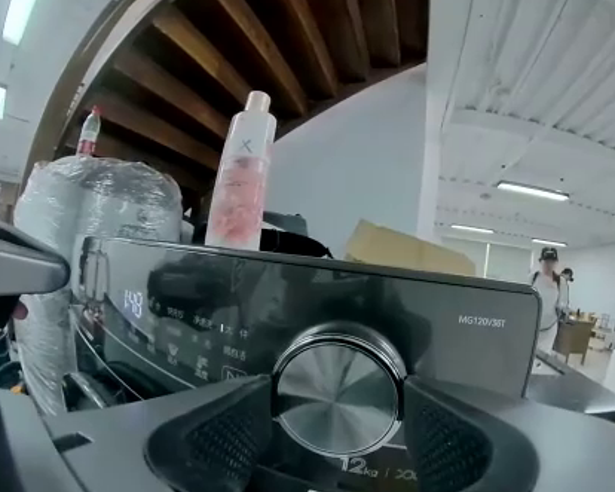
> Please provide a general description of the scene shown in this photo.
The photo shows a close view of a dark appliance control panel with a large round metallic knob, with black gripper fingers in the foreground. A pale bottle with a pink design and an object wrapped in clear plastic are also visible. Behind them are the underside of a wooden staircase and a bright white room with a person wearing a cap on the right.
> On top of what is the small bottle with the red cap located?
The small bottle with the red cap is on top of the object wrapped in clear plastic.
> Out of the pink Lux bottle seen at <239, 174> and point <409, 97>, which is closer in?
The pink Lux bottle seen at <239, 174>.
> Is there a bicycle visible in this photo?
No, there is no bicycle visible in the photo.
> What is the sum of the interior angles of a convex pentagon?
The interior angles of a convex pentagon sum to 540 degrees.
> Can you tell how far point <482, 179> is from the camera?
3.06 metres.
